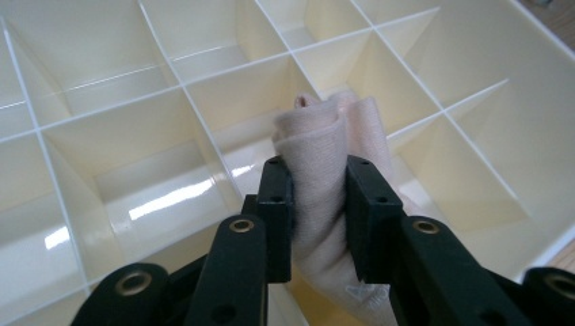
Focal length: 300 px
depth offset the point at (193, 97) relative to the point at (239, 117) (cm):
-3.6
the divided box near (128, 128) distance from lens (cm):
13.4
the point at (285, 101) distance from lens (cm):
17.8
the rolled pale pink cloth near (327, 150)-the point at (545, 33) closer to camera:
rolled pale pink cloth near (327, 150)
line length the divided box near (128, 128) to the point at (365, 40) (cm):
13.9
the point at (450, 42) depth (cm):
19.2
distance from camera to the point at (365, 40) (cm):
17.6
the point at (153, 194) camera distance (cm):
15.5
